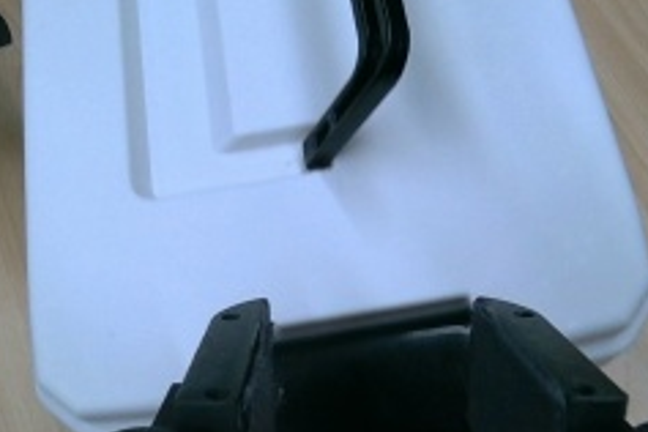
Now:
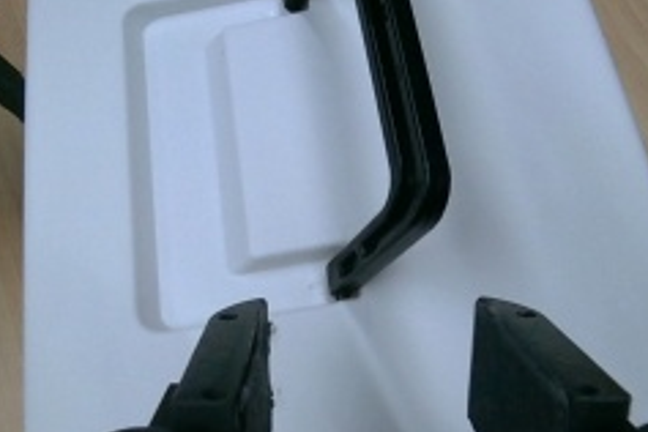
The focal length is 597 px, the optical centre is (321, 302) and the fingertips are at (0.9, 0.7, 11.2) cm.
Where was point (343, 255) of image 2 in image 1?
[316, 129]
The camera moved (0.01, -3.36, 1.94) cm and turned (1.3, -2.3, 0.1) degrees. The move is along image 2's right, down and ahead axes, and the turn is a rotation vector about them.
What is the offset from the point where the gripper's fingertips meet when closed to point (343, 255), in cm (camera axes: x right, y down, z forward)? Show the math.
In image 1: (316, 129)
Lens distortion: small
With the camera's turn undone = (316, 129) rotated by (-1.3, 2.3, -0.1) degrees = (340, 144)
Parallax in y = 144 − 255 = -111 px
Pixels from centre = 144 − 302 = -158 px
Depth = (focal length × move down − pixels from centre × move ahead) / parallax = (597 × (-3.36) − (-158) × 1.94) / (-111) = (-2005.92 − (-306.52)) / (-111) = -1699.4 / (-111) = 15.3 cm
Right of the camera = (x − centre x) × depth / focal length = (343 − 321) × 15.3 / 597 = 0.6 cm
Down from the camera = (y − centre y) × depth / focal length = (255 − 302) × 15.3 / 597 = -1.2 cm
From the fingertips = (right, down, depth) − fingertips = (0.6, -1.2, 15.3) − (0.9, 0.7, 11.2) = (-0.3, -1.9, 4.1) cm
Between the fingers? no
